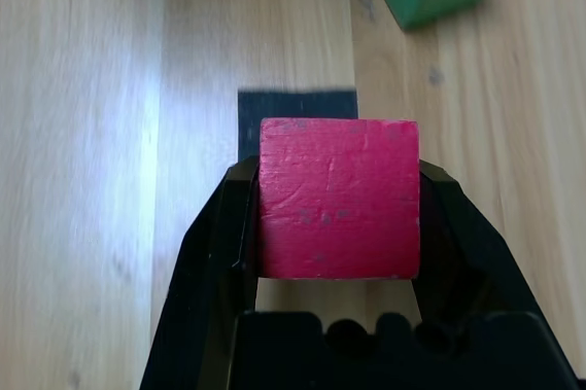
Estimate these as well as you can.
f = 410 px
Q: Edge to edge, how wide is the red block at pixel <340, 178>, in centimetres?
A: 4.1
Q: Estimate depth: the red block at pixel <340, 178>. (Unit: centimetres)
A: 10.6
